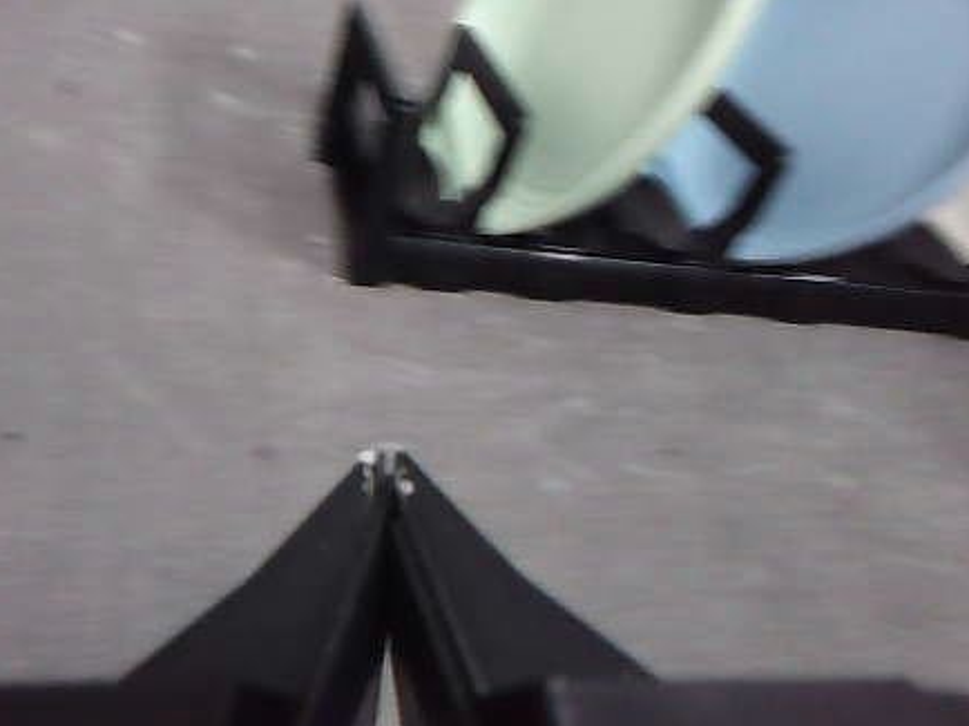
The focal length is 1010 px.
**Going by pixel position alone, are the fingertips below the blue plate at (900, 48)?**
yes

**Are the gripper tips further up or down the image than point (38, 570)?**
up

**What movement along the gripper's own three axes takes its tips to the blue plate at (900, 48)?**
24.1 centimeters right, 0.8 centimeters up, 37.0 centimeters forward

